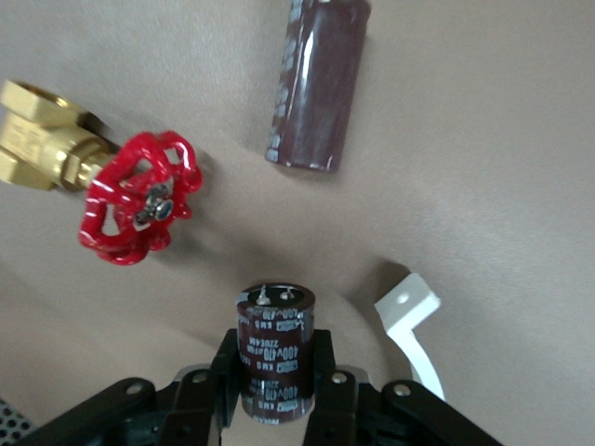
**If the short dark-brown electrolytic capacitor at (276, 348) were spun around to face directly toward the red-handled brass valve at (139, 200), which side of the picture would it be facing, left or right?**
Left

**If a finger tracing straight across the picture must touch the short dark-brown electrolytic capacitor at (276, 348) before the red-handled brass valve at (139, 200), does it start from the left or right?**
Right

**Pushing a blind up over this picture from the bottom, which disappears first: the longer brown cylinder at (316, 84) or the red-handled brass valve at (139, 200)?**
The red-handled brass valve

